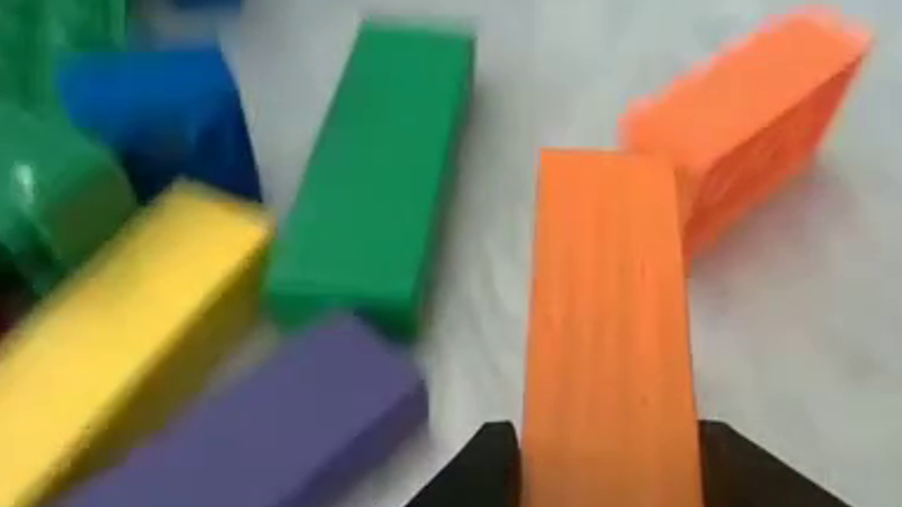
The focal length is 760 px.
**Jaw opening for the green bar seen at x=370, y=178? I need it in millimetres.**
Close to 31 millimetres.

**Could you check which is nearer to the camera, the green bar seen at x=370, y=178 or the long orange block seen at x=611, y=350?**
The long orange block is in front.

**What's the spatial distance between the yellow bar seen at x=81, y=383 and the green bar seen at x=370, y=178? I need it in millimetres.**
Somewhere around 69 millimetres.

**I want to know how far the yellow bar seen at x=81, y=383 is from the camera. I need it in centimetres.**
12.6 centimetres from the camera.

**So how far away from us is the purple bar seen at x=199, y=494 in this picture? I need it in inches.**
The purple bar seen at x=199, y=494 sits about 4.6 inches away.

